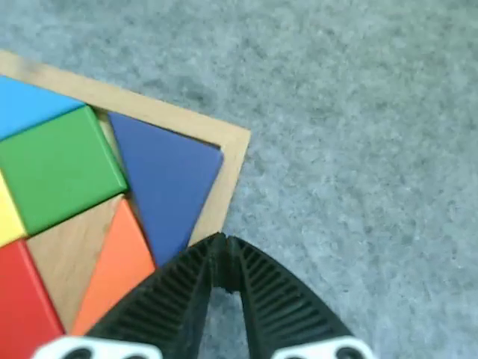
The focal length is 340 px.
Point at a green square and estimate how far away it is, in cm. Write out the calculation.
Position in the image: (60, 168)
Endpoints: (39, 126), (79, 212)
Size in pixels = √((79 − 39)² + (212 − 126)²) = 95 px
Real size ≈ 3.4 cm
Depth = focal length × real size ÷ size in pixels = 340 × 3.4 ÷ 95 = 12.2 cm
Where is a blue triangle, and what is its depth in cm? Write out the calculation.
Position in the image: (172, 168)
Endpoints: (132, 190), (221, 162)
Size in pixels = √((221 − 132)² + (190 − 162)²) = 93 px
Real size ≈ 3.3 cm
Depth = focal length × real size ÷ size in pixels = 340 × 3.3 ÷ 93 = 12.1 cm
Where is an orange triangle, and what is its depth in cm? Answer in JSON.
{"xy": [125, 261], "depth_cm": 11.4}
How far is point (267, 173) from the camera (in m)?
0.137
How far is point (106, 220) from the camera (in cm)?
11.7
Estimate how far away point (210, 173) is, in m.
0.124
